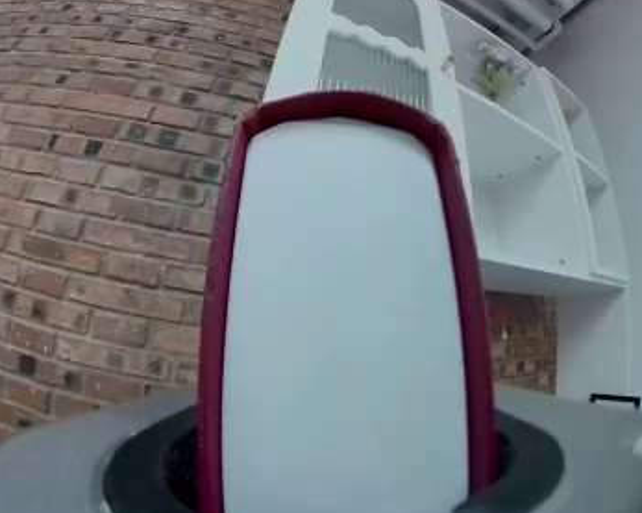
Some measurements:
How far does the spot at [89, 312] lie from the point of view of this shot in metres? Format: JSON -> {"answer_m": 0.463}
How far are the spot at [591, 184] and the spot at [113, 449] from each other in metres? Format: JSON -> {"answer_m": 1.058}
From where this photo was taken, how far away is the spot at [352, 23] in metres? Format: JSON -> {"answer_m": 0.356}
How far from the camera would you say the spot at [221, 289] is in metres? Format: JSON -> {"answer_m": 0.065}
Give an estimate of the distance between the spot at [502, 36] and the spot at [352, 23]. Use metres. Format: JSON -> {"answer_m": 1.463}
